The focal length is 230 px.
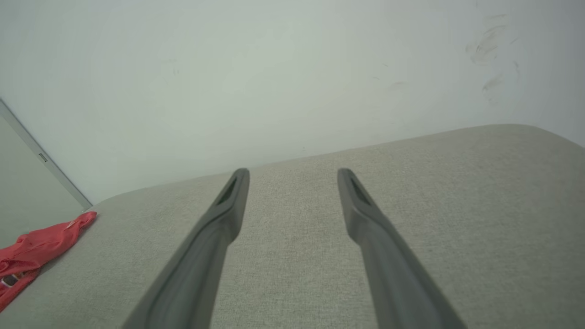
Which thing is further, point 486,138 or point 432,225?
point 486,138

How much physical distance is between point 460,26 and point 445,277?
0.52 meters

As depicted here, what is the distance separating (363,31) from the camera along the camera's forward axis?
0.49 metres

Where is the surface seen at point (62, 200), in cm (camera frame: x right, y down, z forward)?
(-91.6, 15.6, 85.5)

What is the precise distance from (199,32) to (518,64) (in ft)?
2.44

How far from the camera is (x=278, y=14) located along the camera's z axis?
49.9cm

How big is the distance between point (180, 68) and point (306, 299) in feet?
2.02

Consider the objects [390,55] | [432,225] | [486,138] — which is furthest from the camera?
[390,55]

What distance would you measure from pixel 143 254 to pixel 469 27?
0.76 meters

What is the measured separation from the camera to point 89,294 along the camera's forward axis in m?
0.30

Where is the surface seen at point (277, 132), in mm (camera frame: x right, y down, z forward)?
(-40, -84, 643)

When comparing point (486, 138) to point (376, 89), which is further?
point (376, 89)

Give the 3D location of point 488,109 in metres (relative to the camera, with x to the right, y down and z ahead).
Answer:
(0.485, -0.129, 0.534)

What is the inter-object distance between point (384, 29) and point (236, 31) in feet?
1.11

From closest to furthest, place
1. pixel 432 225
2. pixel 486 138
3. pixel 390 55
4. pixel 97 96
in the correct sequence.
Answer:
pixel 432 225 < pixel 486 138 < pixel 390 55 < pixel 97 96

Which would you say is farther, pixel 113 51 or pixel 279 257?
pixel 113 51

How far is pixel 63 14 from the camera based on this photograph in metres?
0.56

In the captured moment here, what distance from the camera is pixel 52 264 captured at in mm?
405

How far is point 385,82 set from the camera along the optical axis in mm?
538

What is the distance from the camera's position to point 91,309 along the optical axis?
0.28 metres

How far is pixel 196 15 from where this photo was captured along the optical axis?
521mm

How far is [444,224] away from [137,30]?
76.1 centimetres

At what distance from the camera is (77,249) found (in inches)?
16.59
